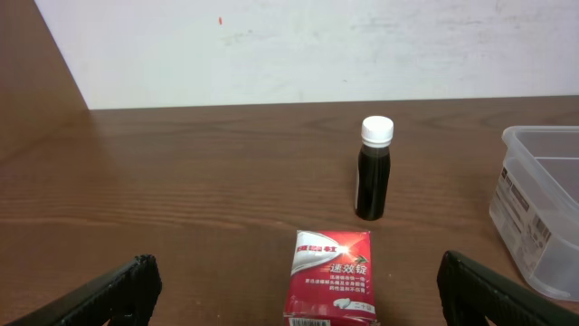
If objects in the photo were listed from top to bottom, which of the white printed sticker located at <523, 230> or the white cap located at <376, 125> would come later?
The white printed sticker.
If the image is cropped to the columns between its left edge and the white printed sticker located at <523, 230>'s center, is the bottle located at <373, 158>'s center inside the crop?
Yes.
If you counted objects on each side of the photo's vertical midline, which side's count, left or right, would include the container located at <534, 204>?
Right.
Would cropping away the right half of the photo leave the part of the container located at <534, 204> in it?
No.
